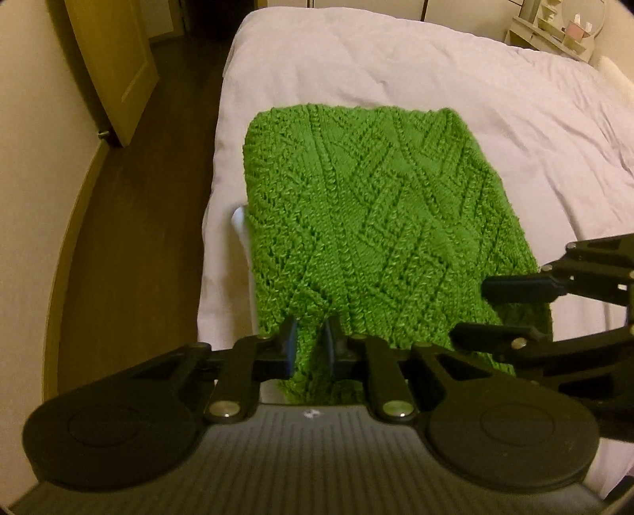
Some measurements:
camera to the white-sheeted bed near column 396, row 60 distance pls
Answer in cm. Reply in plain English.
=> It's about 51.5 centimetres away.
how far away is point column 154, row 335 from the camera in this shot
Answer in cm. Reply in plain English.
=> 76.2 centimetres or so.
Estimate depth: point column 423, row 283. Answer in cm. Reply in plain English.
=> It's 16.2 centimetres away.
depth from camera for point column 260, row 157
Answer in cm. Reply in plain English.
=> 19.4 centimetres.
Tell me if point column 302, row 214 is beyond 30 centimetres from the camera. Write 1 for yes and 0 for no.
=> 0
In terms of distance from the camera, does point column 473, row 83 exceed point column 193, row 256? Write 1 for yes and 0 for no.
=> 0
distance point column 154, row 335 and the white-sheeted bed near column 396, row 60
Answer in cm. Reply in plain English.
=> They're about 95.2 centimetres apart.
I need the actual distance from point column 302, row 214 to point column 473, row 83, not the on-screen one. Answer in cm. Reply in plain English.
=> They're about 62.0 centimetres apart.
